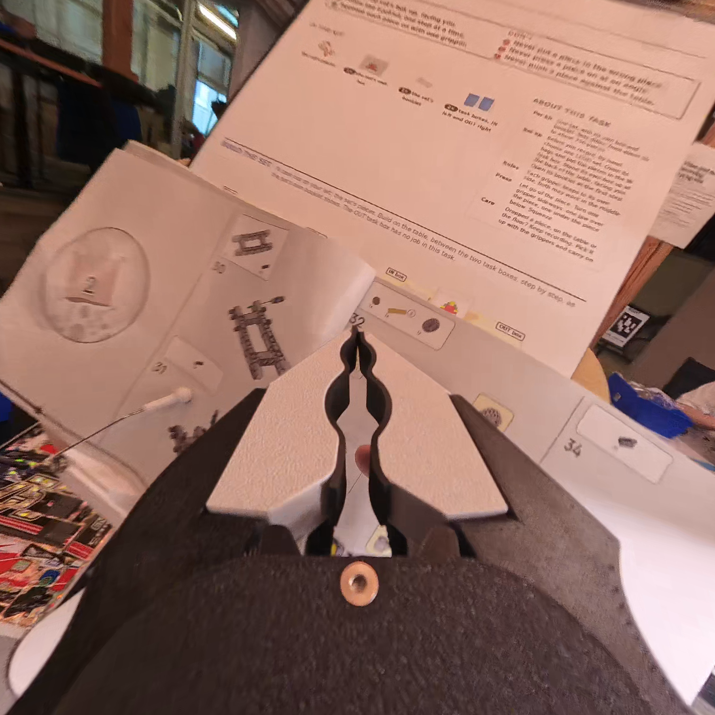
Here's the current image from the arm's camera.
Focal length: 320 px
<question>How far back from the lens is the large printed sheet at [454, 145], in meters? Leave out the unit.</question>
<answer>0.205</answer>
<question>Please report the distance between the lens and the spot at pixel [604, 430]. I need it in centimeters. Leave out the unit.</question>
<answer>15.9</answer>
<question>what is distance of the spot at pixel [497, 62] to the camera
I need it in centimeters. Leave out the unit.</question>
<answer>21.5</answer>
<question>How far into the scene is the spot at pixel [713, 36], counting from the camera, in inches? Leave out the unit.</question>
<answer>7.8</answer>
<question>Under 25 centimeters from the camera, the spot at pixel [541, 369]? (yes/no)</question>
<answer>yes</answer>
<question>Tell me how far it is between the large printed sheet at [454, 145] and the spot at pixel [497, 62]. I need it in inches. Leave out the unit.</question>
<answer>2.7</answer>
